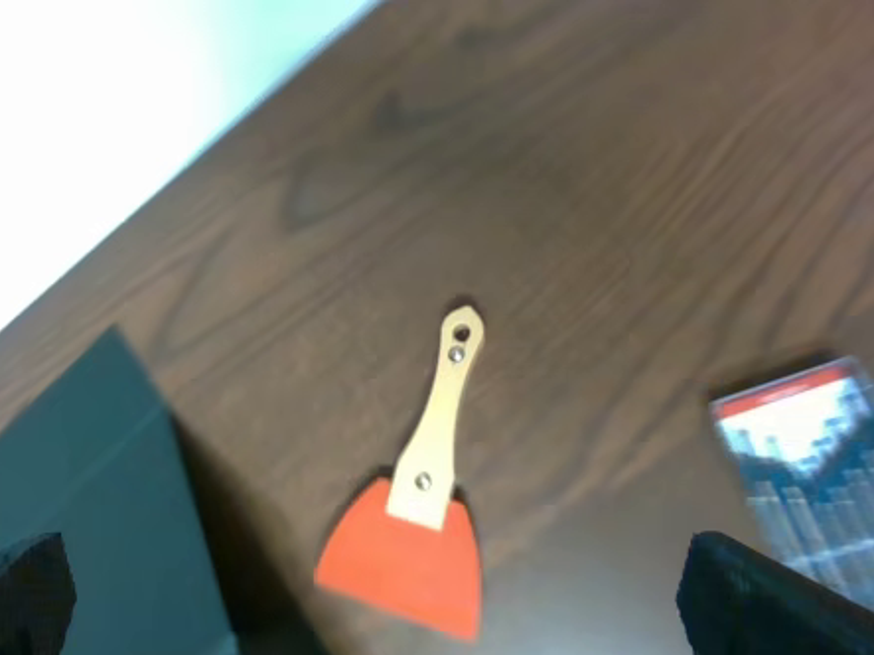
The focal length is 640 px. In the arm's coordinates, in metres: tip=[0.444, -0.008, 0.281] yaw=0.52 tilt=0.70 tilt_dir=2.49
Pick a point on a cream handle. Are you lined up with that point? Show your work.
Cream handle: at (419, 502)
Spot straight below the gripper: (528, 513)
Gap right in the image ≈ -0.062 m
Gap up in the image ≈ 0.005 m
Image right, in the arm's axes = (cos(yaw), sin(yaw)) = (cos(0.52), sin(0.52)) = (0.868, 0.497)
Image up, in the arm's axes = (-sin(yaw), cos(yaw)) = (-0.497, 0.868)
Move = gap right × image right + gap up × image up = -0.062 × (0.868, 0.497) + 0.005 × (-0.497, 0.868) = (-0.056, -0.026) m
New position = tip + move = (0.444, -0.008) + (-0.056, -0.026) = (0.388, -0.034) m
Length of the move = √((-0.056)² + (-0.026)²) = 0.062 m
Lined up (within 0.02 m)? 0.062 ≥ 0.02, so no
